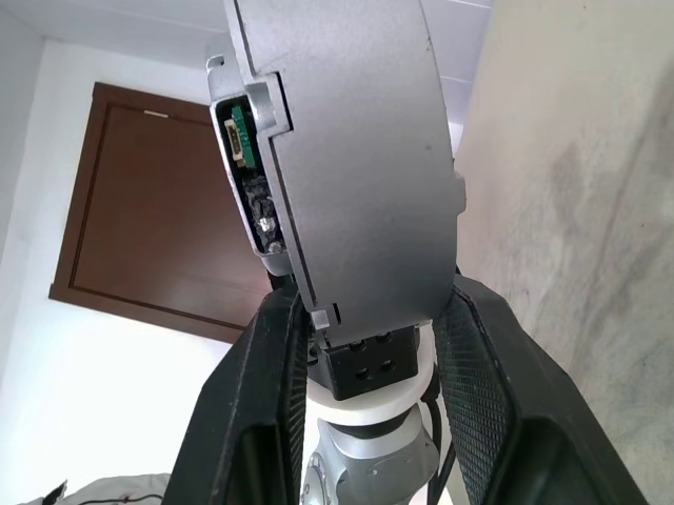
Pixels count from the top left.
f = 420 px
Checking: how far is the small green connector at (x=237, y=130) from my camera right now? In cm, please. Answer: Somewhere near 9.0 cm.
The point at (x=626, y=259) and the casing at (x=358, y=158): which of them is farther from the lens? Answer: The point at (x=626, y=259), it's more distant.
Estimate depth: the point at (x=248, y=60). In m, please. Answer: The depth is 0.069 m.
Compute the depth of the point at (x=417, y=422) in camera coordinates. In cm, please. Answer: It's roughly 19.2 cm from the lens.
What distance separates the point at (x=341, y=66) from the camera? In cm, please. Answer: The camera is 6.9 cm from the point at (x=341, y=66).
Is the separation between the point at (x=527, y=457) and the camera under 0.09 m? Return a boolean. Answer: True
